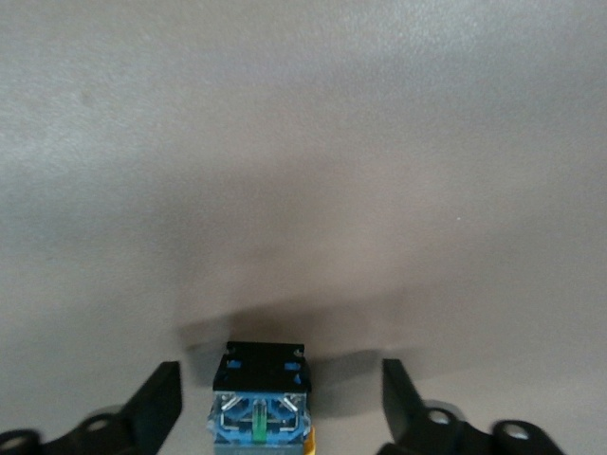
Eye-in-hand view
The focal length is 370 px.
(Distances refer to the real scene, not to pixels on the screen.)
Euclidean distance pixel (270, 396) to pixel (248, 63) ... 4 inches
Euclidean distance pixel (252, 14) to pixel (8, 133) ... 4 inches
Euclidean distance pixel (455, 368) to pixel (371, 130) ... 4 inches
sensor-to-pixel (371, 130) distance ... 5 inches
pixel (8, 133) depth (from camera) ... 5 inches
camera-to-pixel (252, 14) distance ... 4 inches
